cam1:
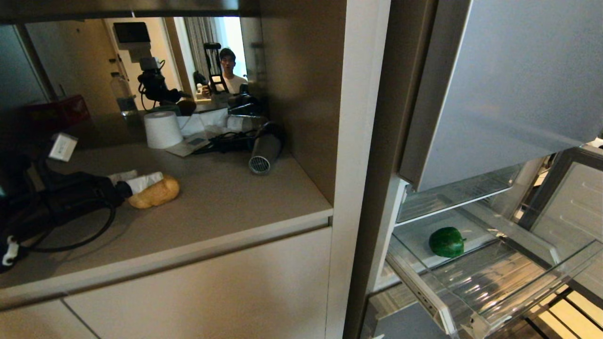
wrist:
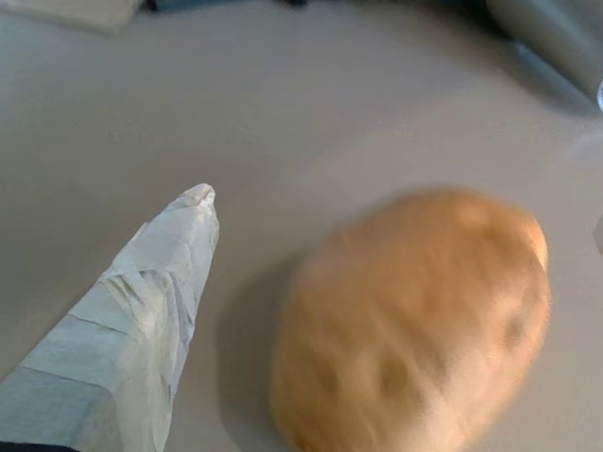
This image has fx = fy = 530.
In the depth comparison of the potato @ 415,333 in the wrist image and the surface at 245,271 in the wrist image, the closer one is the potato @ 415,333 in the wrist image.
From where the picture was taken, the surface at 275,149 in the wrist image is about 0.26 meters away.
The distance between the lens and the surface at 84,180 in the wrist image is 0.24 meters.
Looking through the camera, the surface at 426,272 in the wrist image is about 0.15 meters away.
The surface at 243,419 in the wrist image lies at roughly 0.16 meters from the camera.
